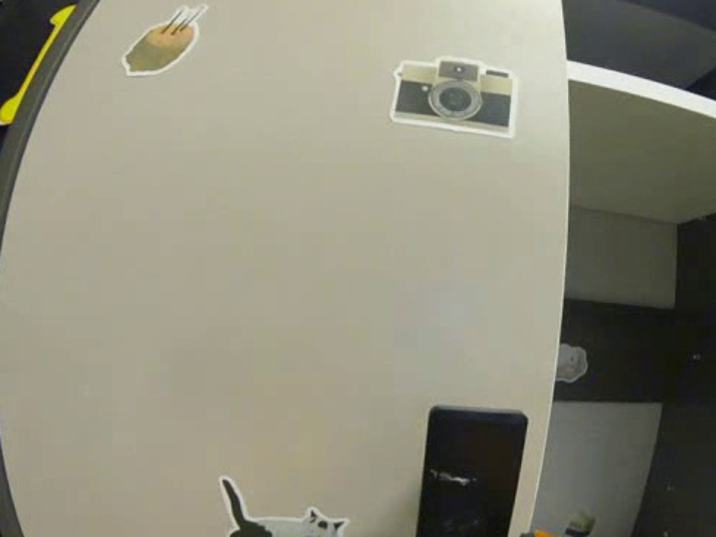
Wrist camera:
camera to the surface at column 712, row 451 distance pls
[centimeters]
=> Maybe 31.5 cm.
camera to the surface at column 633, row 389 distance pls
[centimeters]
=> Roughly 41.0 cm.
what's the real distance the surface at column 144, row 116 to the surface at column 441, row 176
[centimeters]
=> My estimate is 13.0 cm.
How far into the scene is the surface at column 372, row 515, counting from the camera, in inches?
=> It's about 5.8 in away.
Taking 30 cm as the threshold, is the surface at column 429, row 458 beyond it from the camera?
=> nope
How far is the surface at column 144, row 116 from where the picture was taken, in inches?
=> About 7.1 in from the camera.
